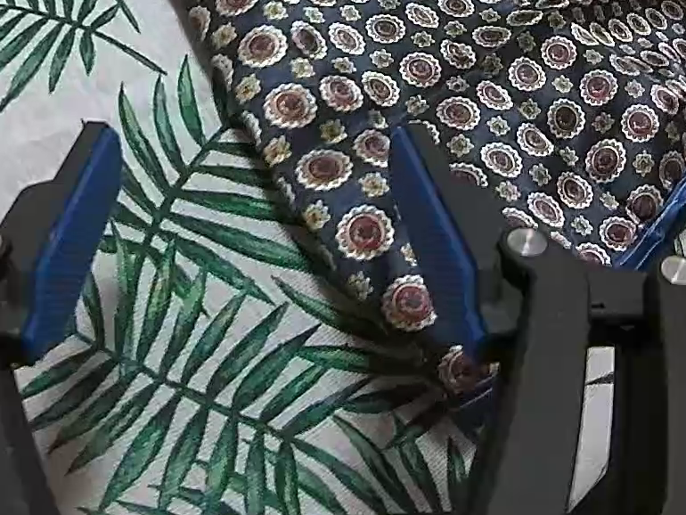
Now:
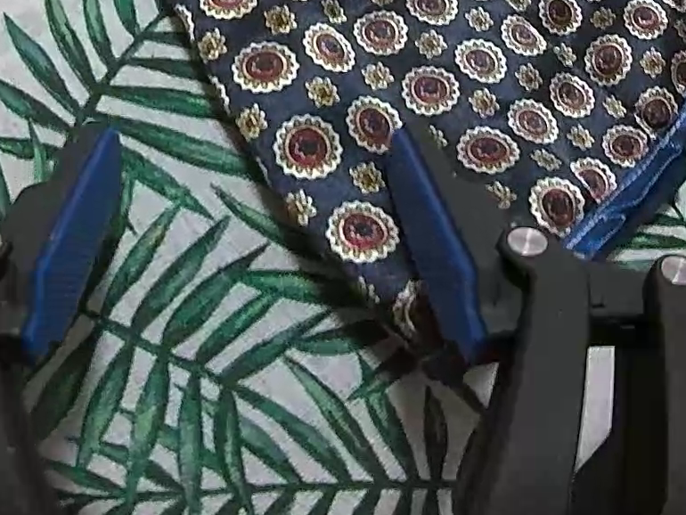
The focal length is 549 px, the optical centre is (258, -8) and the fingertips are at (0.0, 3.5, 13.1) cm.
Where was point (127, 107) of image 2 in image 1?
[198, 209]
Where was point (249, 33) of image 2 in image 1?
[309, 140]
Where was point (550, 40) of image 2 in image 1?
[556, 144]
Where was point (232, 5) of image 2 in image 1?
[295, 116]
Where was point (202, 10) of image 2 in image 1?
[268, 119]
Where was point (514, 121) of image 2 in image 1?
[533, 207]
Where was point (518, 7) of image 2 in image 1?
[530, 116]
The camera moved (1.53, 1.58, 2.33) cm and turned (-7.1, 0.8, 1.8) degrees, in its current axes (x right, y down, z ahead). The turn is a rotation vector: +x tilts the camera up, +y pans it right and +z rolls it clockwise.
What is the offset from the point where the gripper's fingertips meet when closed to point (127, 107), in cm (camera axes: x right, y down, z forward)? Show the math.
Match in image 1: (198, 209)
Lens distortion: small
With the camera's turn undone = (198, 209) rotated by (7.1, -0.8, -1.8) degrees = (198, 136)
Parallax in x = 198 - 127 = 71 px
Pixels from centre = 198 - 258 = -60 px
Depth = (focal length * move right - pixels from centre * move ahead) / parallax = (549 * 1.53 - (-60) * 2.33) / 71 = (839.97 - (-139.8)) / 71 = 979.77 / 71 = 13.8 cm
Right of the camera ≈ -3.4 cm
Down from the camera ≈ 3.0 cm
Offset = (right, down, depth) - fingertips = (-3.4, 3.0, 13.8) - (0.0, 3.5, 13.1) = (-3.4, -0.5, 0.7) cm
Would the fingertips close on that exact spot? maybe
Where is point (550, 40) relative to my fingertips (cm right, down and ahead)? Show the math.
Match in image 1: (556, 144)
Lens distortion: too large to triangulate
Depth by eye ≈ 15.7 cm
Right of the camera ≈ 9.3 cm
Down from the camera ≈ 1.5 cm
Offset = (right, down, depth) - fingertips = (9.3, 1.5, 15.7) - (0.0, 3.5, 13.1) = (9.3, -2.0, 2.6) cm
Would the fingertips close on that exact spot? no
